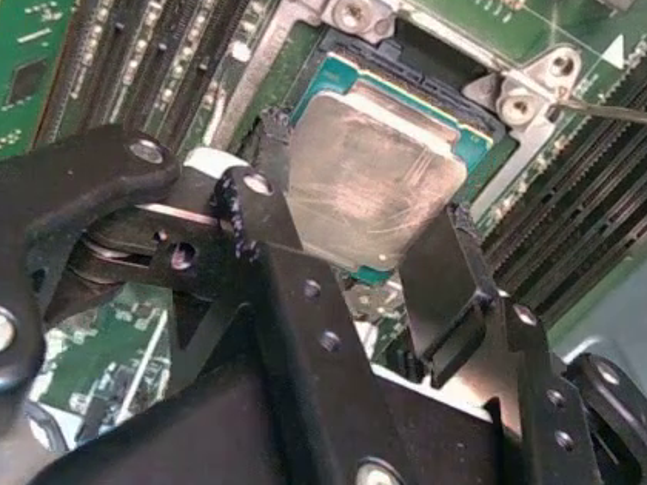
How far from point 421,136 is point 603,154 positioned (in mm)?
55

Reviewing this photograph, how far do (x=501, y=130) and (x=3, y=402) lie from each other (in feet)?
0.42

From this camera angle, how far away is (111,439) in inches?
2.37

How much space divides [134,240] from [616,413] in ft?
0.28

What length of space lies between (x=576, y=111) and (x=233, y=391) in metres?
0.11

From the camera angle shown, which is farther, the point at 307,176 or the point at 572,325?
the point at 572,325

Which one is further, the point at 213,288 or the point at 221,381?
the point at 213,288

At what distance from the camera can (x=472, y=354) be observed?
0.11 m

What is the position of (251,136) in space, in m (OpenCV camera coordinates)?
(-0.017, -0.025, 0.143)

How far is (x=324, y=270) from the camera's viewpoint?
3.56 inches

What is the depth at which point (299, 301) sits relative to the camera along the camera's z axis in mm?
82

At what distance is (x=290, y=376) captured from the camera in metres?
0.07

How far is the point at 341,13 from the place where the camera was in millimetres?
132

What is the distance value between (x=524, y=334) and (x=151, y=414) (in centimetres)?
7.3

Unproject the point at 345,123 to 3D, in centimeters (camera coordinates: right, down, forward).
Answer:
(0.5, -2.7, 13.6)

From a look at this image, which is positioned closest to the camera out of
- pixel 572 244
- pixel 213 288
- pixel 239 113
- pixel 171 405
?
pixel 171 405

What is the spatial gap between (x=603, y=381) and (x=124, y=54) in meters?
0.12

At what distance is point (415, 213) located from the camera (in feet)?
0.49

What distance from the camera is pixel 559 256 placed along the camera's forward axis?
17.9cm

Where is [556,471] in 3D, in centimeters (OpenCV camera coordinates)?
(3.0, 2.9, 7.8)

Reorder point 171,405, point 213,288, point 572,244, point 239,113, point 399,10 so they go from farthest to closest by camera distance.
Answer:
point 572,244
point 239,113
point 399,10
point 213,288
point 171,405

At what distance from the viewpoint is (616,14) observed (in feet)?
0.45

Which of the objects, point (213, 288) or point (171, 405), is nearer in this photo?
point (171, 405)
